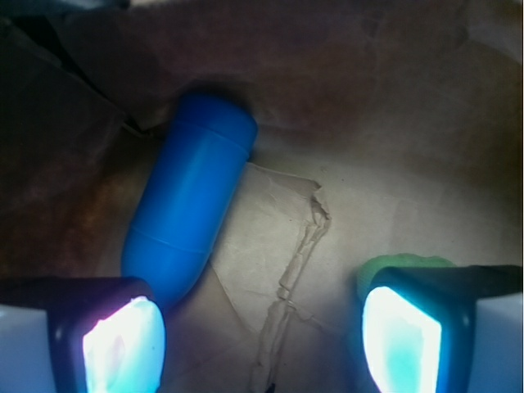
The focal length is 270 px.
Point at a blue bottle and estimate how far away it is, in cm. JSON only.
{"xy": [205, 155], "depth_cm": 9.6}
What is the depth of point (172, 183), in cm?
9.6
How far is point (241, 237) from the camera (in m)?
0.122
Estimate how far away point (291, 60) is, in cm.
9.2
